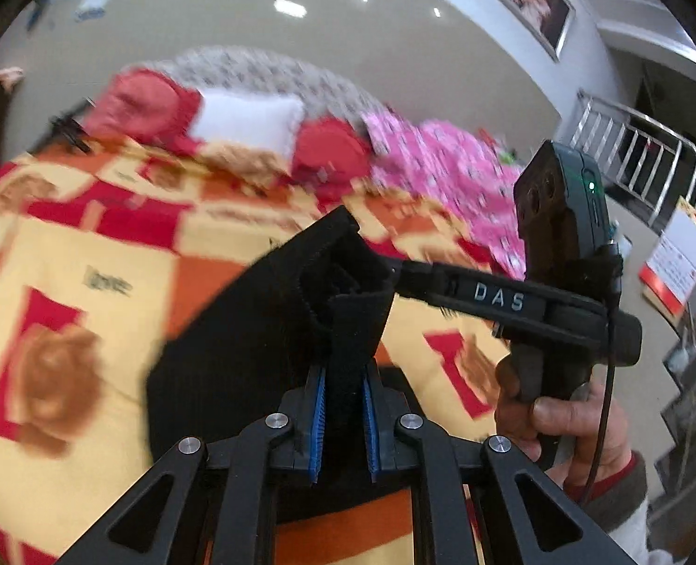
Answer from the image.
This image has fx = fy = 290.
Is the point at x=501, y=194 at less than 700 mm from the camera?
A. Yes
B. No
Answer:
B
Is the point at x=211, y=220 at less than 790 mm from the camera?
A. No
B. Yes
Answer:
B
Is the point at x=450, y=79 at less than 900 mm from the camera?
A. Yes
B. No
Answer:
B
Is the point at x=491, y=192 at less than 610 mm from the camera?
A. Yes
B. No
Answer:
B
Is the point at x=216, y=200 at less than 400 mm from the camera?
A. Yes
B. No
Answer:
B
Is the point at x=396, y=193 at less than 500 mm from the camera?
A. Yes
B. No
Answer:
B
